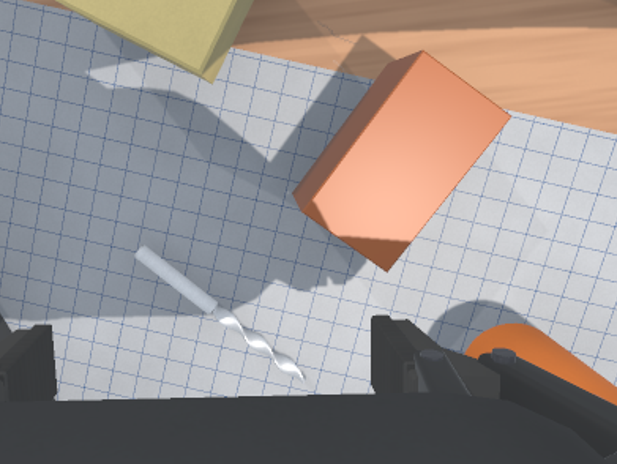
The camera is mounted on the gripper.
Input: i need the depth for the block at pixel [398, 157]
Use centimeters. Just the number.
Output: 15.1
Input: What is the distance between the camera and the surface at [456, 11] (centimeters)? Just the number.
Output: 18.1
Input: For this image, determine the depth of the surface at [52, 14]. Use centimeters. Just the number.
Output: 16.4
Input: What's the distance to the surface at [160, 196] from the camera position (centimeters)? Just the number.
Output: 18.3
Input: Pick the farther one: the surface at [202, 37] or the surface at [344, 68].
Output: surface at [344, 68]
